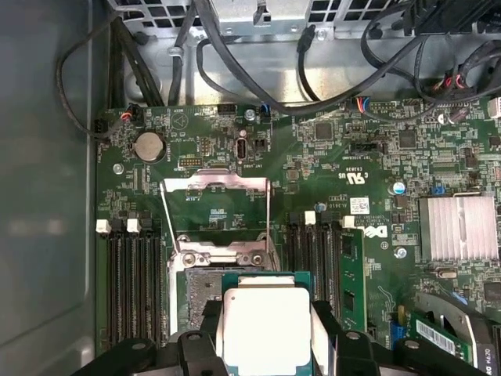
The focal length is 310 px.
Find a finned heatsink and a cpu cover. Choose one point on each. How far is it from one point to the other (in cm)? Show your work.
Finned heatsink: at (458, 226), depth: about 19.9 cm
Cpu cover: at (215, 182), depth: about 21.7 cm
Gap in the image plane: about 16.1 cm
Depth gap = 21.7 - 19.9 = 1.8 cm
Distance = sqrt(gap in the image plane^2 + depth gap^2) = sqrt(16.1^2 + 1.8^2) = 16.2 cm
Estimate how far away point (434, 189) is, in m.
0.210
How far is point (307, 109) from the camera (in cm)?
21.0
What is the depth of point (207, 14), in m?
0.152
